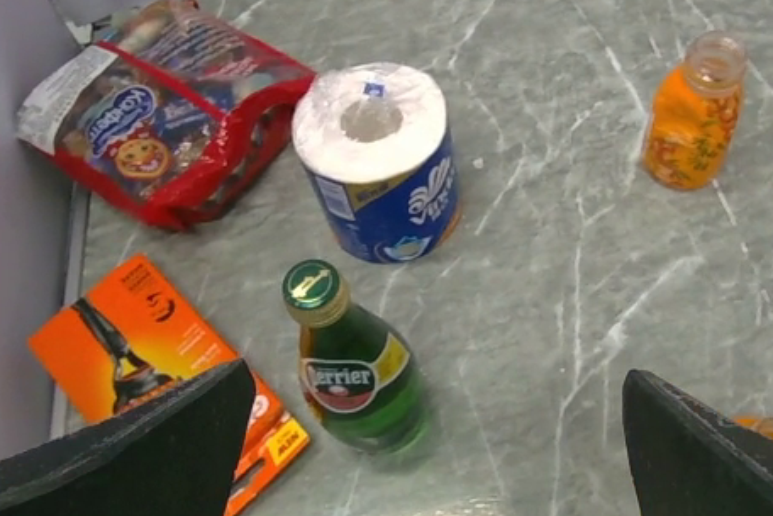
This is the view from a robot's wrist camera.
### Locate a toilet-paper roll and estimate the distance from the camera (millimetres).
(373, 162), 422 millimeters

